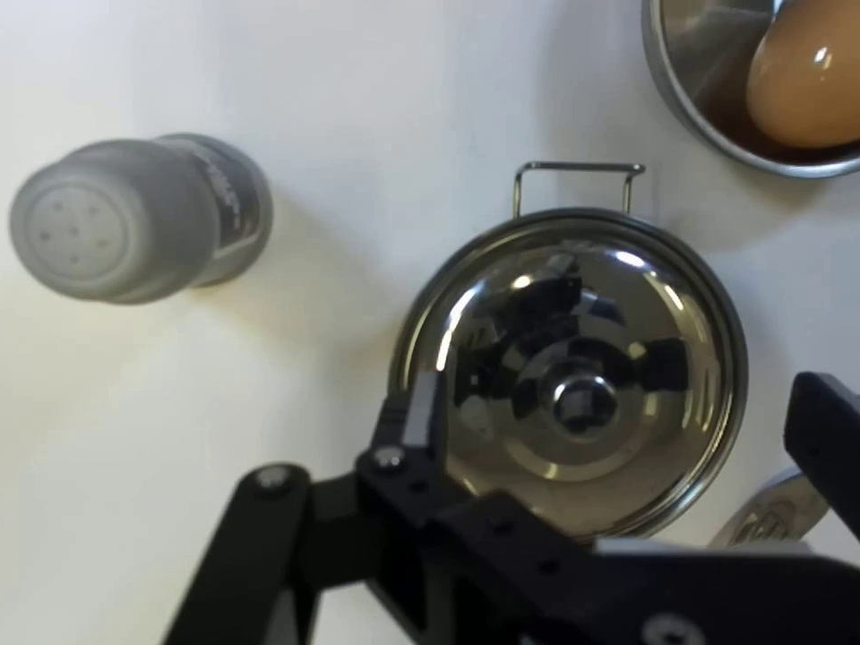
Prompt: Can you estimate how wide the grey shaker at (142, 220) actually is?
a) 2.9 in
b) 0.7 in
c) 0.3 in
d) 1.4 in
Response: d) 1.4 in

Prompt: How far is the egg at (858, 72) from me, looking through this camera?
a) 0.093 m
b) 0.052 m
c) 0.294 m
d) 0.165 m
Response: d) 0.165 m

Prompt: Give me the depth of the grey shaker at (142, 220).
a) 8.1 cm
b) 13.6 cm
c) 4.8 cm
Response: b) 13.6 cm

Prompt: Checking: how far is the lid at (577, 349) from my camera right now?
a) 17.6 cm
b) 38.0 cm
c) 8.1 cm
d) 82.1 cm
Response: a) 17.6 cm

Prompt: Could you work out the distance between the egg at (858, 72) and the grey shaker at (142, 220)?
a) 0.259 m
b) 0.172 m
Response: b) 0.172 m

